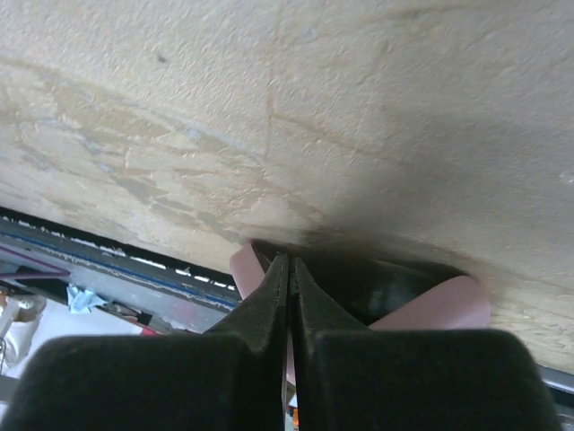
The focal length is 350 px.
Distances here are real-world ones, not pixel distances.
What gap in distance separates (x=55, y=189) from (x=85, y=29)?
161mm

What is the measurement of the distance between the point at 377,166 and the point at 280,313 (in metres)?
0.045

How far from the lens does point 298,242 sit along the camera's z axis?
162mm

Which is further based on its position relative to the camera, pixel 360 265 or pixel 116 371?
pixel 360 265

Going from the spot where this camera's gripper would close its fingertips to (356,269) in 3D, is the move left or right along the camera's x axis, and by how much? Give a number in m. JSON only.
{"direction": "right", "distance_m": 0.032}

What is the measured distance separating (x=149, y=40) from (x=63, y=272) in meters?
0.545

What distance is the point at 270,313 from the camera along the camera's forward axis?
0.084m

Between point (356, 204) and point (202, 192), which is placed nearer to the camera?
point (356, 204)

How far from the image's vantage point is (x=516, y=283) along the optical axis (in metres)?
0.128

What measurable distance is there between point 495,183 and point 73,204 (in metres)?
0.237

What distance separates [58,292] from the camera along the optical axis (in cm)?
71.0

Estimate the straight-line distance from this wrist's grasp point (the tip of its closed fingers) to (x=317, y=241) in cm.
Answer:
1.4

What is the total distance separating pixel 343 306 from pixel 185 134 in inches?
6.76

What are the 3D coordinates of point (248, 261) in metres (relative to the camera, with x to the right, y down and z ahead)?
(-0.022, 0.020, 0.173)

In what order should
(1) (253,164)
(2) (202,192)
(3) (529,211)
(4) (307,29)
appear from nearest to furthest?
1. (4) (307,29)
2. (3) (529,211)
3. (1) (253,164)
4. (2) (202,192)

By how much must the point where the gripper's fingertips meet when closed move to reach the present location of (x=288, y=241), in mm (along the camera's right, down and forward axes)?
(-1, -6, 13)

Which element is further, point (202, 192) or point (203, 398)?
point (202, 192)

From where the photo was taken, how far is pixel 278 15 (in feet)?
0.206

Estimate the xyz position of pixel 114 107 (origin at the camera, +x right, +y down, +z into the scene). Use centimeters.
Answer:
(-5.5, -3.5, 10.7)

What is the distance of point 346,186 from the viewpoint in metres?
0.106

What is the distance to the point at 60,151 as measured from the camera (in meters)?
0.153

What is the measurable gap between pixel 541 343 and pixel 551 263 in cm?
10.1

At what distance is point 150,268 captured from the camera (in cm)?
32.2

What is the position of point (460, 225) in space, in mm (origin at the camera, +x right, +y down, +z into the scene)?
(51, 2, 106)

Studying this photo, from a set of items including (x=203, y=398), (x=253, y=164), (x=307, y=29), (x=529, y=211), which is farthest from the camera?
(x=253, y=164)

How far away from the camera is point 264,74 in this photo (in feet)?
0.250

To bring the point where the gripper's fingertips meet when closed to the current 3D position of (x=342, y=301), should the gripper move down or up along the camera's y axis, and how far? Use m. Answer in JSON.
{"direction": "down", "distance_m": 0.037}
